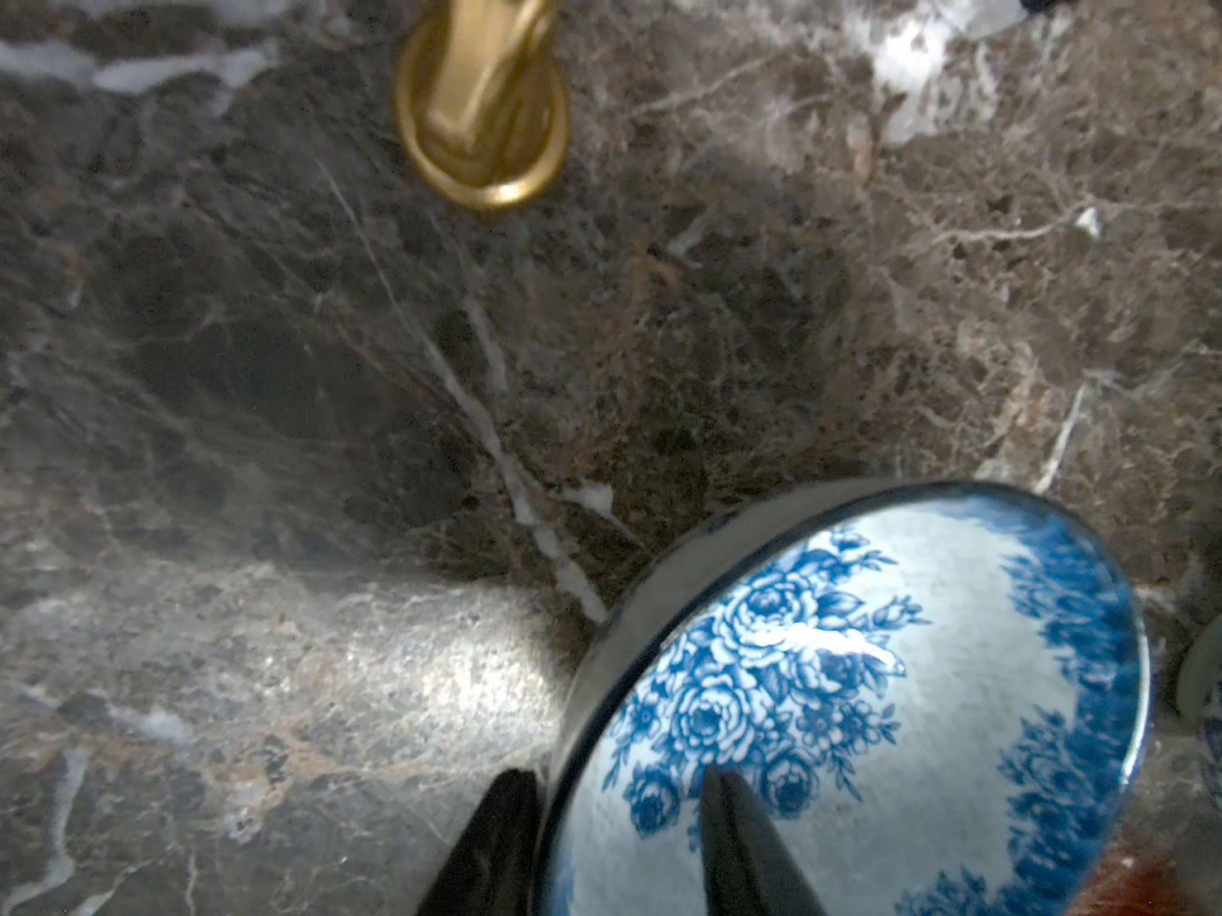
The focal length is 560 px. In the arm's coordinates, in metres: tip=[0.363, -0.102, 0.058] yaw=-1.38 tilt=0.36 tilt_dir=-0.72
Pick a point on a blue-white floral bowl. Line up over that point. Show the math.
Blue-white floral bowl: at (877, 645)
Where the gripper would land: (569, 659)
Error right in the picture ≈ 0.067 m
Error up in the picture ≈ 0.006 m
Picture right, in the arm's axes = (cos(yaw), sin(yaw)) = (cos(-1.38), sin(-1.38)) = (0.190, -0.982)
Picture up, in the arm's axes = (-sin(yaw), cos(yaw)) = (0.982, 0.190)
Move = error right · picture right + error up · picture up = 0.067 · (0.190, -0.982) + 0.006 · (0.982, 0.190) = (0.019, -0.065) m
Goal = tip + move = (0.363, -0.102) + (0.019, -0.065) = (0.382, -0.167) m
Length of the move = √(0.019² + (-0.065)²) = 0.068 m
Lined up before moving (within 0.02 m)? 0.068 ≥ 0.02, so no
